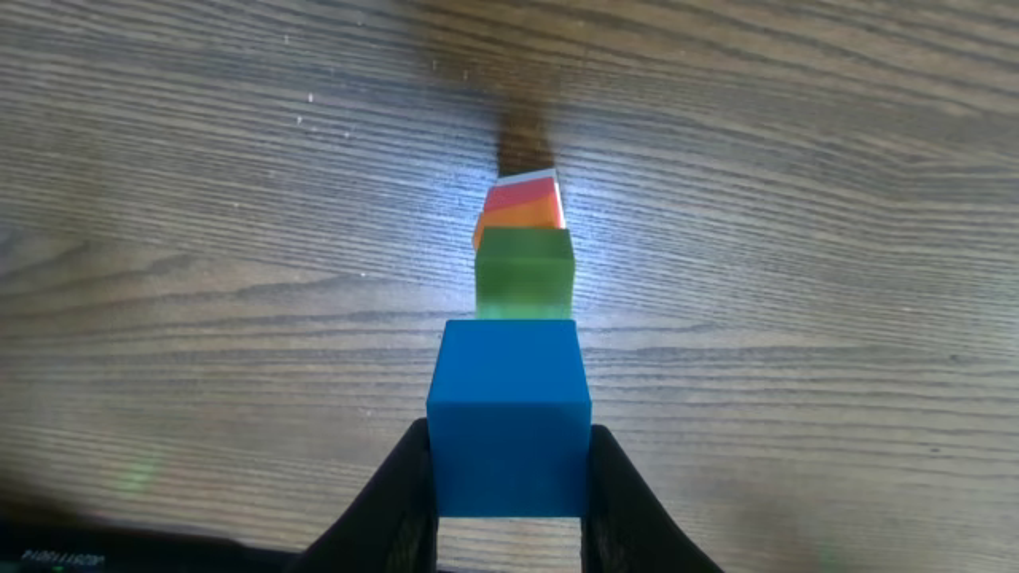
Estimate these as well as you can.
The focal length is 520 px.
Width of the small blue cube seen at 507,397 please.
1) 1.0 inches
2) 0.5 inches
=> 1) 1.0 inches
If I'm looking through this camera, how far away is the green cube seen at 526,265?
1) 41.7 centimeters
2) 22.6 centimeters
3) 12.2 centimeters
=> 3) 12.2 centimeters
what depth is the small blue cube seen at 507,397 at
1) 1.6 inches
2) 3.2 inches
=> 2) 3.2 inches
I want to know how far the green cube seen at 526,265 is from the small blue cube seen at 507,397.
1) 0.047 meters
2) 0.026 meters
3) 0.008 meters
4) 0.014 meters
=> 1) 0.047 meters
